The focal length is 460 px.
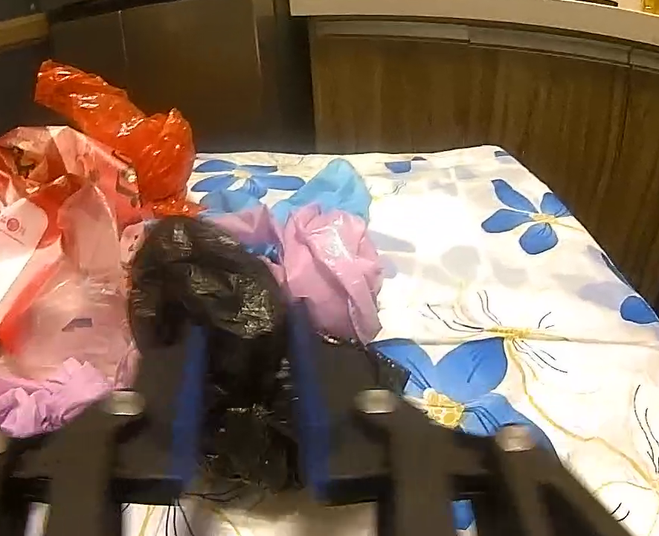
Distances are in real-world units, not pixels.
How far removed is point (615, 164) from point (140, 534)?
2.748 feet

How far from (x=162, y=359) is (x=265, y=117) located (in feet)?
2.58

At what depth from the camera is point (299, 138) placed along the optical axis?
0.92m

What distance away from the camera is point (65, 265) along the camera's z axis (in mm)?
175

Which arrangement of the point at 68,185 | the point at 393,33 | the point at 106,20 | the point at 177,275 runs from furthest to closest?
the point at 106,20, the point at 393,33, the point at 68,185, the point at 177,275

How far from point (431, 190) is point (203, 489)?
30.3cm

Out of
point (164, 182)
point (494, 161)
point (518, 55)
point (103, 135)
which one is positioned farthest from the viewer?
point (518, 55)

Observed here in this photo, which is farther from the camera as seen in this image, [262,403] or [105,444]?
[262,403]

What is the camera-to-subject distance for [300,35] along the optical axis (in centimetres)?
82.0

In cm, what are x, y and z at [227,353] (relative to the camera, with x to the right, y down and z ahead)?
(-2.4, 2.1, 10.7)

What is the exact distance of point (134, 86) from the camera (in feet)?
2.98

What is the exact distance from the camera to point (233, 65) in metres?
0.78

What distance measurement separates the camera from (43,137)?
209mm

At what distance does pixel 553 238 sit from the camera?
12.14 inches

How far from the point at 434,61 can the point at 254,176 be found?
1.749 feet

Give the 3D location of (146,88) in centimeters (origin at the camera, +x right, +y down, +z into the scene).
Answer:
(-39.8, -39.3, 89.8)

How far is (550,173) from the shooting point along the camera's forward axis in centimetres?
75.2

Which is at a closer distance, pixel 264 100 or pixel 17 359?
pixel 17 359

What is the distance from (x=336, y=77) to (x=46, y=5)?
2.743 feet

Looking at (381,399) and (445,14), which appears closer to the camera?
(381,399)

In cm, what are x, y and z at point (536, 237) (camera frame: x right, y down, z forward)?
(15.1, -1.8, 31.0)

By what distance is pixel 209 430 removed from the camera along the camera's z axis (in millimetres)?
120

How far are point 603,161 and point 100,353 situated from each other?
81.1 centimetres
